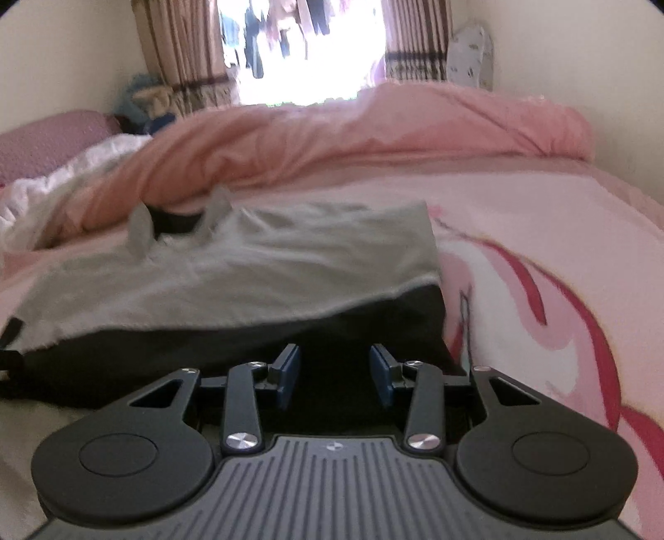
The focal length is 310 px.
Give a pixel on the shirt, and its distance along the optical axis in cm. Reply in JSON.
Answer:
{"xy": [248, 270], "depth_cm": 22.9}

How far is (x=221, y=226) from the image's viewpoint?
327 mm

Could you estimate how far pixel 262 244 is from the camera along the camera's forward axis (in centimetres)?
26.1

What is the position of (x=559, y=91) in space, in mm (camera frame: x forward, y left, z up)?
(1020, -1125, 935)

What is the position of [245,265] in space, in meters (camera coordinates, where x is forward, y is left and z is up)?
(0.235, 0.070, 0.010)

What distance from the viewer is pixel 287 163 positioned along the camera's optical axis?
1.870 feet

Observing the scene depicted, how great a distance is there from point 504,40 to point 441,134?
1.656 metres

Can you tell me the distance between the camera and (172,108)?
1805 mm

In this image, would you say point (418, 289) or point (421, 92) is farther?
point (421, 92)

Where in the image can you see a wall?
(601,62)

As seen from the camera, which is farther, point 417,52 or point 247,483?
point 417,52

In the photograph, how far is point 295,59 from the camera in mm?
2496

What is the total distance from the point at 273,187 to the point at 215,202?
218mm

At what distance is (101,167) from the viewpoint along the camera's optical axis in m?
0.631

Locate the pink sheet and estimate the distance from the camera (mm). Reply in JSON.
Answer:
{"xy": [539, 258], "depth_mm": 247}

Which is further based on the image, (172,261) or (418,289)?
(172,261)

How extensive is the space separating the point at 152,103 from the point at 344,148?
218.0 cm

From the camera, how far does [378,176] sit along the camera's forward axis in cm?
49.7

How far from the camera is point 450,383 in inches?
3.30

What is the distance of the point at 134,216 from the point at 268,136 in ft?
1.092
